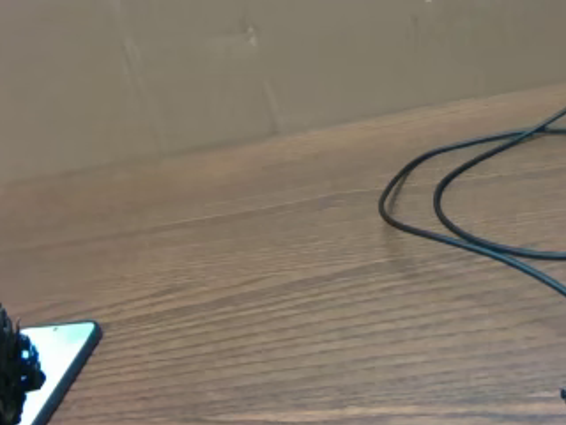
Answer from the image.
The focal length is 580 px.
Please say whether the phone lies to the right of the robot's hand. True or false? false
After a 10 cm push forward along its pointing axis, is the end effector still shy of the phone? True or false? true
